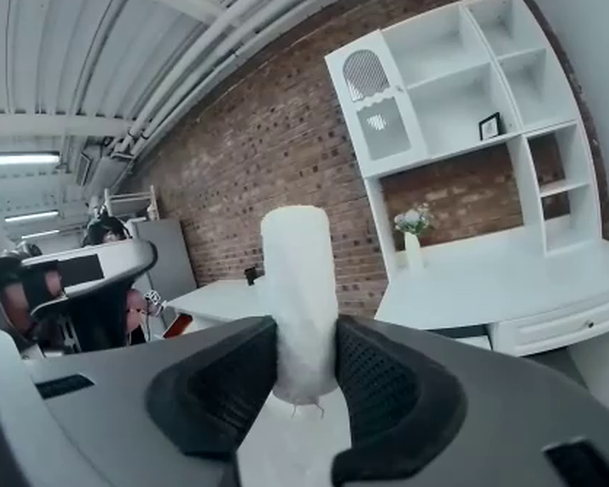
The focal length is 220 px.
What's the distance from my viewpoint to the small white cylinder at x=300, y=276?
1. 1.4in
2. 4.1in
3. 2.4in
2
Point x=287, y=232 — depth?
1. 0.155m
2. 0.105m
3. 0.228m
2
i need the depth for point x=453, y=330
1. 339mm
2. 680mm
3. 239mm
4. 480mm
2
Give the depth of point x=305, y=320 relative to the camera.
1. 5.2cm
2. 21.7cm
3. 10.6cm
3
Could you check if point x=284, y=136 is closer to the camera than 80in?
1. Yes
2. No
1
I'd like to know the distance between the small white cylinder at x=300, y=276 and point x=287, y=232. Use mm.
22mm
